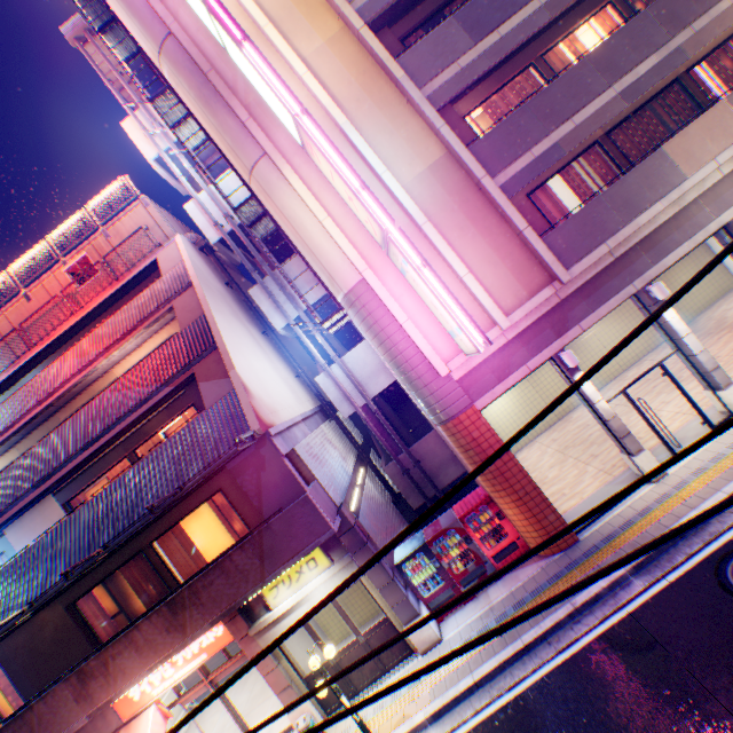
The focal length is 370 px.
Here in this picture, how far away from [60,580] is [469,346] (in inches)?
478

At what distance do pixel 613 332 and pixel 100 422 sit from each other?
69.1ft

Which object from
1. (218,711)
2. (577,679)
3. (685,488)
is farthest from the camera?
(218,711)

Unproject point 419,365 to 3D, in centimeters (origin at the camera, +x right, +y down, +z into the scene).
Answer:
(145, -2, 998)

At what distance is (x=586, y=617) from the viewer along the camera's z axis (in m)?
7.86

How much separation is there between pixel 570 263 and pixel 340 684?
13.0 meters

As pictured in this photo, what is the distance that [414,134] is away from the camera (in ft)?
33.2

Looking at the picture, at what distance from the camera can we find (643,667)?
639cm

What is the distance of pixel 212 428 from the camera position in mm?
10000

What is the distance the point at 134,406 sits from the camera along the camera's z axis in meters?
11.7

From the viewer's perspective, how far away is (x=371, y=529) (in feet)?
37.8

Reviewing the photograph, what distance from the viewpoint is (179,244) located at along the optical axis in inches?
607

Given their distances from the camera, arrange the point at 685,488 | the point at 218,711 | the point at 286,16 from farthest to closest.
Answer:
the point at 218,711, the point at 286,16, the point at 685,488

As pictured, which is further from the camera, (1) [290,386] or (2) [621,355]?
(2) [621,355]

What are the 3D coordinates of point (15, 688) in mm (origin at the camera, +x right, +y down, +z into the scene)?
(-10745, 9869, 11219)

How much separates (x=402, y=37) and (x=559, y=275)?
29.6 feet

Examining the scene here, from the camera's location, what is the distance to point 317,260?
10.5 m

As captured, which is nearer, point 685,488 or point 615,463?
point 685,488

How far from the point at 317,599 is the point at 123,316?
12.7 m

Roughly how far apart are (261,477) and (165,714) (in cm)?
777

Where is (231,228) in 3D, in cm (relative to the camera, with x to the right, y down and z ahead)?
(-568, -582, 1546)

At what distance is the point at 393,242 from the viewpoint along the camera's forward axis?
27.5 feet

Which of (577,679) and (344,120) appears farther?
(344,120)
